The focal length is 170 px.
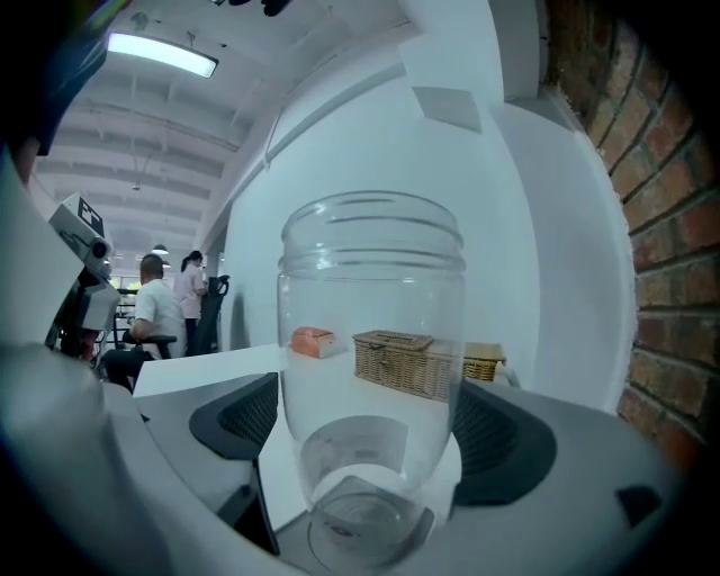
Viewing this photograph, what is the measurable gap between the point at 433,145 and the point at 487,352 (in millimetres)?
602

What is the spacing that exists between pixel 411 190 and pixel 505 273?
0.36 meters

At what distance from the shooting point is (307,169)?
0.79m

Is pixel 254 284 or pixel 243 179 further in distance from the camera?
pixel 243 179

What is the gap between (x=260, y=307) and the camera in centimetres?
98.6

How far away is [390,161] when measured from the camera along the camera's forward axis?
20.20 inches

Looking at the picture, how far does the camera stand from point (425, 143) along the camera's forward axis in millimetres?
440

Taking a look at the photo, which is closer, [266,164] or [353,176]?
[353,176]

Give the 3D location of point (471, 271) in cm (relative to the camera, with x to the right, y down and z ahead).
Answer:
(27.2, -4.3, 37.2)

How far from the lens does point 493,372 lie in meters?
0.22

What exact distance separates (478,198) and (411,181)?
21.2 cm

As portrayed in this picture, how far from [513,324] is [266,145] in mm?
1937

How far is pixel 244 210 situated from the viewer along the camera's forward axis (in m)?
1.33

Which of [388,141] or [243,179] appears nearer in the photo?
[388,141]

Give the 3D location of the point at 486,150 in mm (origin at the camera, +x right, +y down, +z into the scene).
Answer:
(357, -395, 334)

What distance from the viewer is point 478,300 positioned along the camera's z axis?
35.9 cm

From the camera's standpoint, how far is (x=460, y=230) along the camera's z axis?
392 mm
